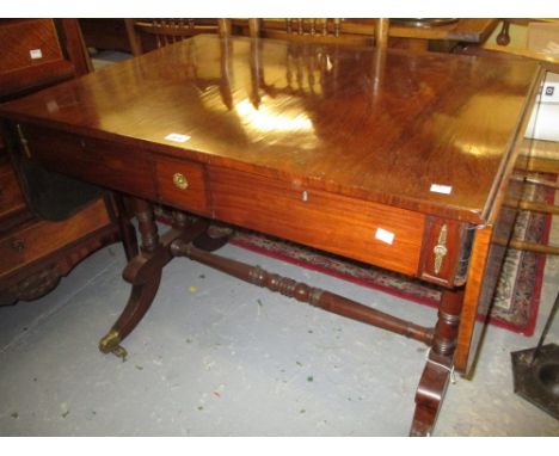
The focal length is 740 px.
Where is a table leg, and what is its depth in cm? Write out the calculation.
Location: (146, 271)
Opposite edges: (110, 352), (177, 216)
Size in the image = sqrt((177 - 110)^2 + (352 - 216)^2) = 152 px
Real size: about 37.6 cm
Depth = focal length * real size / size in the image = 740 * 37.6 / 152 = 183.1 cm
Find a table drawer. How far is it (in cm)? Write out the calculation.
Location: (320, 220)
Opposite edges: (213, 189), (421, 248)
Size in the image = sqrt((421 - 213)^2 + (248 - 189)^2) = 216 px
Real size: about 37.9 cm
Depth = focal length * real size / size in the image = 740 * 37.9 / 216 = 129.8 cm
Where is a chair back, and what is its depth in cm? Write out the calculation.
Location: (324, 30)
Opposite edges: (249, 28), (387, 32)
Size in the image = sqrt((387 - 249)^2 + (32 - 28)^2) = 138 px
Real size: about 36.7 cm
Depth = focal length * real size / size in the image = 740 * 36.7 / 138 = 196.8 cm
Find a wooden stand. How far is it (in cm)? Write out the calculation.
Location: (303, 293)
Opposite edges: (135, 257), (450, 357)
Size in the image = sqrt((450 - 135)^2 + (357 - 257)^2) = 330 px
Real size: about 79.3 cm
Depth = focal length * real size / size in the image = 740 * 79.3 / 330 = 177.8 cm
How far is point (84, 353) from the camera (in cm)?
178.3
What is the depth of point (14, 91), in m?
1.670
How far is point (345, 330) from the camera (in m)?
1.806
